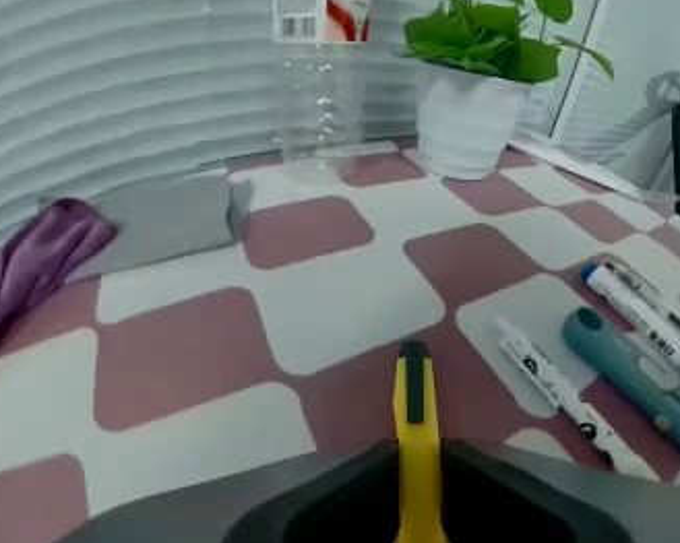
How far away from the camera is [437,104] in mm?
237

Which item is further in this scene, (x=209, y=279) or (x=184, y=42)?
(x=184, y=42)

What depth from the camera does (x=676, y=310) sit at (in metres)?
0.147

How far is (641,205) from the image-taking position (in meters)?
0.271

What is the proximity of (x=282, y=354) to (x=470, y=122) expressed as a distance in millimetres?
227

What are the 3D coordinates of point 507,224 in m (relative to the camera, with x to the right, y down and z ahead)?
(0.131, -0.040, 0.222)

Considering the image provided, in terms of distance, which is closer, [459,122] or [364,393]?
[364,393]

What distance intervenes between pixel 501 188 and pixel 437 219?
10.1 cm

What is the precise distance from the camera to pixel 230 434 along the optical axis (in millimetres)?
116

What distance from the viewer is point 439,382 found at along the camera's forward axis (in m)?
0.128

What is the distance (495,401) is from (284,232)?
6.46 inches

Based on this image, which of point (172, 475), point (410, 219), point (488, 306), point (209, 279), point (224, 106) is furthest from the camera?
point (224, 106)

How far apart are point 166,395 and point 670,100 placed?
4.822 feet

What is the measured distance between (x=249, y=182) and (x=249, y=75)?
0.111m

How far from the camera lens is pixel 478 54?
180 mm

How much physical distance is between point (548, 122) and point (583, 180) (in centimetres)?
24.4

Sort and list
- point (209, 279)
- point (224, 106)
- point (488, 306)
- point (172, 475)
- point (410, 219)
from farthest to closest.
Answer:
point (224, 106) > point (410, 219) > point (209, 279) > point (488, 306) > point (172, 475)

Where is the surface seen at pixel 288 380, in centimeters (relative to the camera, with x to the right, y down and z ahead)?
(-2.3, 4.7, 13.3)

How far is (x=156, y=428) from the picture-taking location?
0.118 metres

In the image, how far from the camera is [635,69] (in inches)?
18.26

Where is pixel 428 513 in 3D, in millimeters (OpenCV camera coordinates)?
(27, 84, 88)

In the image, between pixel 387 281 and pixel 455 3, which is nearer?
pixel 387 281

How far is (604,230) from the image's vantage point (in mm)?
222
